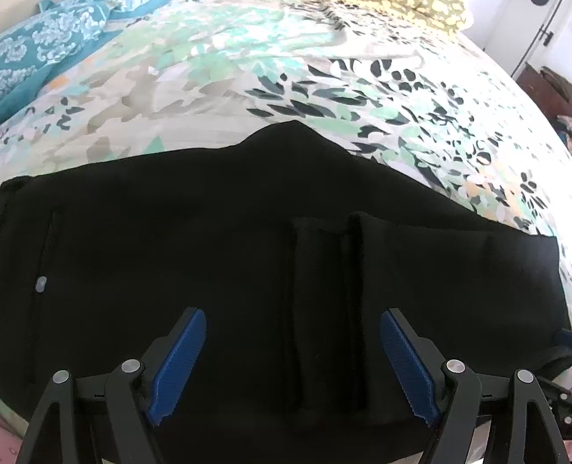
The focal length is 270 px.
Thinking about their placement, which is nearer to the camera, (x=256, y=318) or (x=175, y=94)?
(x=256, y=318)

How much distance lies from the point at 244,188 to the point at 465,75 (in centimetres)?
72.5

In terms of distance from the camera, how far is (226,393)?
0.128 m

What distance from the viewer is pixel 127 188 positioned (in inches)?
7.07

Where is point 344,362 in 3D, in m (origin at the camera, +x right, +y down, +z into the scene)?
(0.034, 0.077, 0.141)

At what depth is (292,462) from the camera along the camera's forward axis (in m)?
0.112

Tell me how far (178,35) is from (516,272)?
630 millimetres

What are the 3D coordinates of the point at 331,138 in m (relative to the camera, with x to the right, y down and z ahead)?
(0.048, -0.101, 0.272)

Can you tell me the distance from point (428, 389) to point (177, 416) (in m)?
0.131

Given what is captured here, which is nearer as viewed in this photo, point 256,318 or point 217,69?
point 256,318

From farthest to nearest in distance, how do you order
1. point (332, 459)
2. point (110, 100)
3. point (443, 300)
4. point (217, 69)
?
point (217, 69) → point (110, 100) → point (443, 300) → point (332, 459)

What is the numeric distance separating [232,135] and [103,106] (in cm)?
19.8

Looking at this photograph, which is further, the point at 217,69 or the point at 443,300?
the point at 217,69

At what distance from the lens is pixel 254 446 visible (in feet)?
0.375

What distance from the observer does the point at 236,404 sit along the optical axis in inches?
4.93

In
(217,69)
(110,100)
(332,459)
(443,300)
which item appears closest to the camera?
(332,459)

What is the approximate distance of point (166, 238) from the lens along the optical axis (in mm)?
166

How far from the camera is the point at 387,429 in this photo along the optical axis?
0.410 ft

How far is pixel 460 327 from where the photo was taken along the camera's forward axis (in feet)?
0.535

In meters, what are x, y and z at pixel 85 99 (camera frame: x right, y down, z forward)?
(-0.283, -0.190, 0.264)

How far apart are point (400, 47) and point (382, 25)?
19.6 cm

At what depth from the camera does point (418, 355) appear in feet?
0.246

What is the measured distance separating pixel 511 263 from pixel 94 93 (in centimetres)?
56.2
